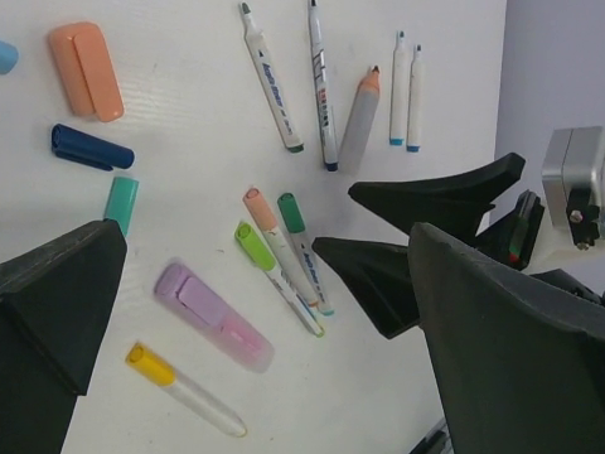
Question: To tow the blue-ended pen at pixel 316,46 over to the yellow-capped pen at pixel 143,360, which way should the robot drag it, left or right?
Answer: left

Question: After a left-right mirror of this image, would the yellow-capped pen at pixel 143,360 sit in the left or right half?
Answer: right

